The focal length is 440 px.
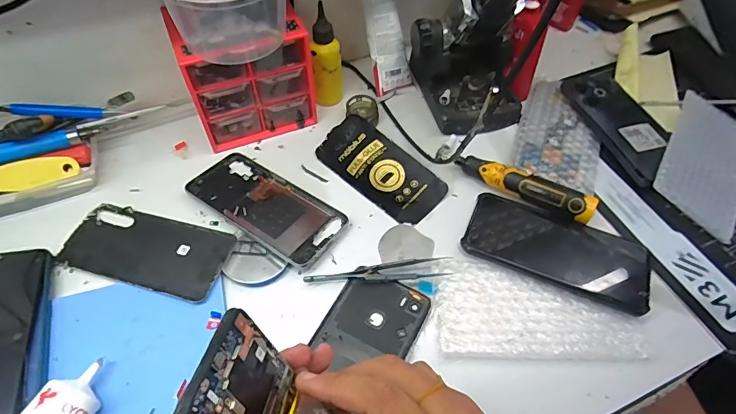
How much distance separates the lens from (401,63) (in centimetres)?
52.7

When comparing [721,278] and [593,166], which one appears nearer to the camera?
[721,278]

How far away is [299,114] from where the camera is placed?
1.669 ft

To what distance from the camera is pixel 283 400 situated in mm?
234

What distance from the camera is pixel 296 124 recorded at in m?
0.514

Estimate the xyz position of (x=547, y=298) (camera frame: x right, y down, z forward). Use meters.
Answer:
(0.160, 0.082, 0.388)

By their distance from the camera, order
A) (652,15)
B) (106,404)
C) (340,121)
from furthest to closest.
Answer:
1. (652,15)
2. (340,121)
3. (106,404)

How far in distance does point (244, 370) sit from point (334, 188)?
0.266m

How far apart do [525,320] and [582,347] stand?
0.048 m

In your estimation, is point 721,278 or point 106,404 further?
point 721,278

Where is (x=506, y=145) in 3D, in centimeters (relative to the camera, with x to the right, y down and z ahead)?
(15.7, -7.0, 49.4)

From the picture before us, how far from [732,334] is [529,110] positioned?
11.67 inches

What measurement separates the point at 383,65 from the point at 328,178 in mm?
159

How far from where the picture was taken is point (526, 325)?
1.214 ft

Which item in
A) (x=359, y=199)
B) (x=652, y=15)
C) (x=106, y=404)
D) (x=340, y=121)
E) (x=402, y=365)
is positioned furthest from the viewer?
(x=652, y=15)

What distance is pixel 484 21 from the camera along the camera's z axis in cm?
44.3

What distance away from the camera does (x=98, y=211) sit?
1.433ft

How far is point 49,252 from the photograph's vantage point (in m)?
0.399

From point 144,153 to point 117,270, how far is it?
157 mm

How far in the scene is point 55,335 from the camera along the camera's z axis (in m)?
0.356

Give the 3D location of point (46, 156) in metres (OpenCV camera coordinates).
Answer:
(-0.319, -0.050, 0.431)

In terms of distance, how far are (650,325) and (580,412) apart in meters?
0.101

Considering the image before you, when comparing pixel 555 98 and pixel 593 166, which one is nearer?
pixel 593 166
